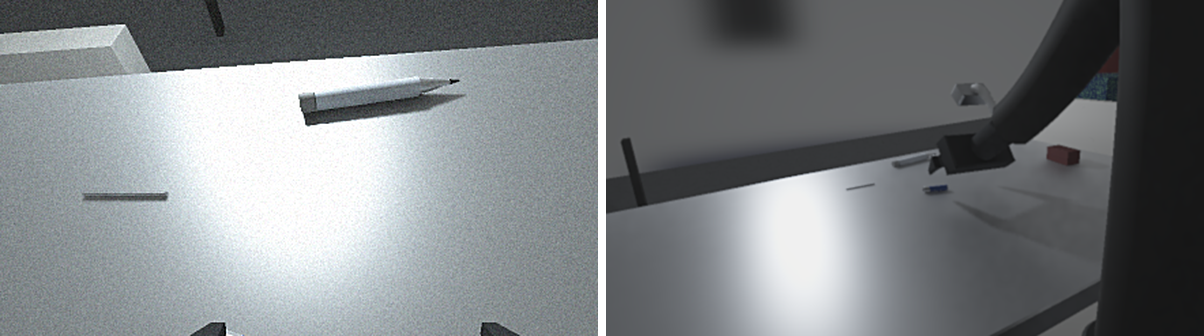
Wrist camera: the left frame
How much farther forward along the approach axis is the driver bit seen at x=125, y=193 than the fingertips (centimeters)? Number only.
10.2
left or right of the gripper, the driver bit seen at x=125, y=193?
left
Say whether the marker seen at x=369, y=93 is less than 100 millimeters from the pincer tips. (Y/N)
N.
